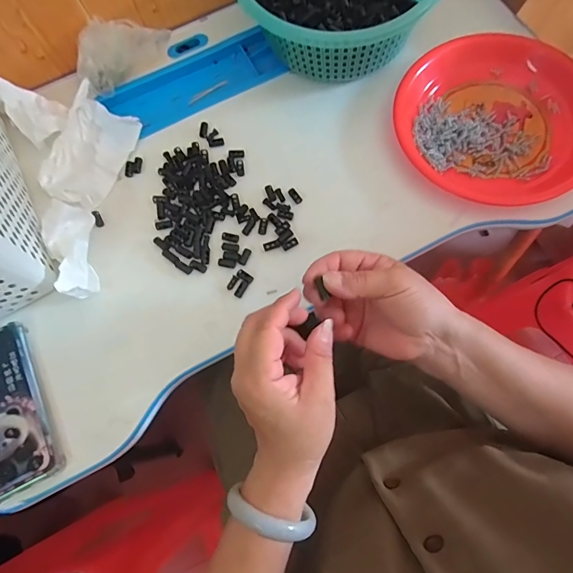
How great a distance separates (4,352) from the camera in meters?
0.434

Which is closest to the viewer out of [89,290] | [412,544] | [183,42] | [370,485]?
[412,544]

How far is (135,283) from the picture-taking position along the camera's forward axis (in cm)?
44.6

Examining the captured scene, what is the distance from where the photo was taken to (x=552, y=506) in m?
0.238

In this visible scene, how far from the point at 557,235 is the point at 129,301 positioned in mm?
1138

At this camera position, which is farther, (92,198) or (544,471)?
(92,198)

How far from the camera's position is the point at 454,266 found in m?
1.034

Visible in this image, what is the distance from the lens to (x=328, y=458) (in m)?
0.419

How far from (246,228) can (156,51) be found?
28.4cm

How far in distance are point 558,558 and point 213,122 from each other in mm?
531

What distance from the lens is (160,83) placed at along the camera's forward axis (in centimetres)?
56.2

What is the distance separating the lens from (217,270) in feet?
1.443

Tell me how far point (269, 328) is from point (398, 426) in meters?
0.249

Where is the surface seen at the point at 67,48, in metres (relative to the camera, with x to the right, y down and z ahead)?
(-0.288, -0.315, 0.561)

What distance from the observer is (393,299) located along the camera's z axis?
0.957ft

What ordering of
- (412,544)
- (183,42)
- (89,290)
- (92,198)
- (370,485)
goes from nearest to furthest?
(412,544), (370,485), (89,290), (92,198), (183,42)

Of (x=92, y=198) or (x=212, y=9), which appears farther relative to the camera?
(x=212, y=9)

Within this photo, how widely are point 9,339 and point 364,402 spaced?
1.304 ft

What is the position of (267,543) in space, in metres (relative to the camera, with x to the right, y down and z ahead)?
(-0.012, 0.181, 0.271)

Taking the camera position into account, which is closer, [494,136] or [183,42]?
[494,136]

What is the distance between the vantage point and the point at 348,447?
0.426m

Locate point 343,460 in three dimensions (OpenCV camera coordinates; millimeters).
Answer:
(63, 188, 412)
